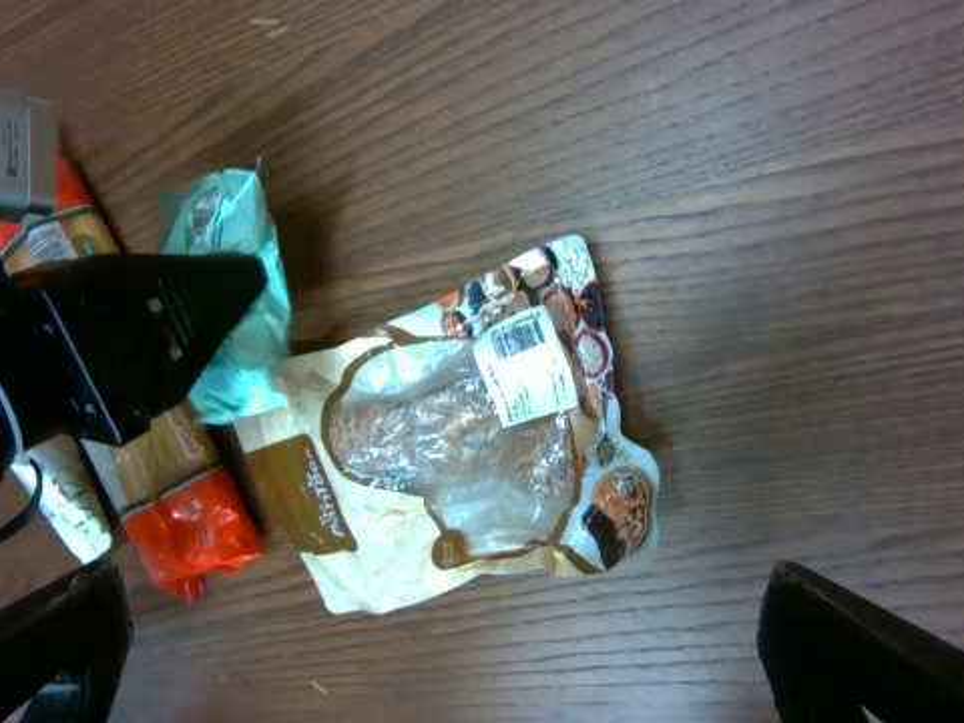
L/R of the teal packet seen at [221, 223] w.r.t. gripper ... left
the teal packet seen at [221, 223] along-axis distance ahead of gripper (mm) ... 249
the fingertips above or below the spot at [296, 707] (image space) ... above
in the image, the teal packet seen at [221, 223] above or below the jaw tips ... above
